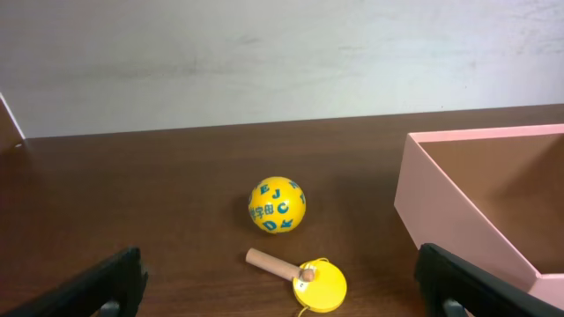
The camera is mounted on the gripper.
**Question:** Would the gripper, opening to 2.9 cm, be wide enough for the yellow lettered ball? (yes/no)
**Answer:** No

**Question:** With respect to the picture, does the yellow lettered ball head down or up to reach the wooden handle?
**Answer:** Down

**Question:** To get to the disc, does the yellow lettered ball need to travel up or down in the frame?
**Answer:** Down

